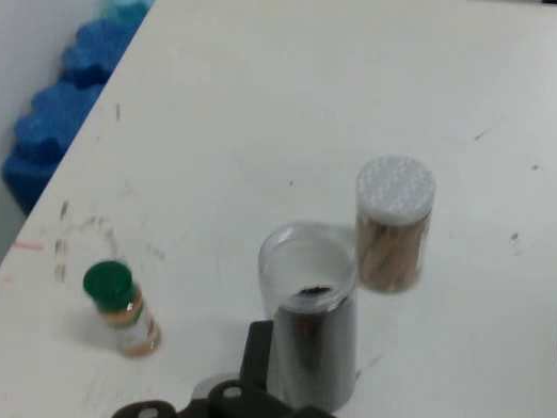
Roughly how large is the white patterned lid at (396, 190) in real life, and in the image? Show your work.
True size ~ 6.1 cm
Edge pixels: (356, 190), (434, 190)
Size in the image = 434 - 356 = 78 px
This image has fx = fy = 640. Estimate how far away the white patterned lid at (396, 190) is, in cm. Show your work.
Distance = focal length * true size / size in the image = 640 * 6.1 / 78 = 50.1 cm
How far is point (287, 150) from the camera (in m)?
0.708
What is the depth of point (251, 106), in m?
0.754
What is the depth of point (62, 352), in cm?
56.7
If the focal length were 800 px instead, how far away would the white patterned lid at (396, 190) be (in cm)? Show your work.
Distance = focal length * true size / size in the image = 800 * 6.1 / 78 = 62.6 cm
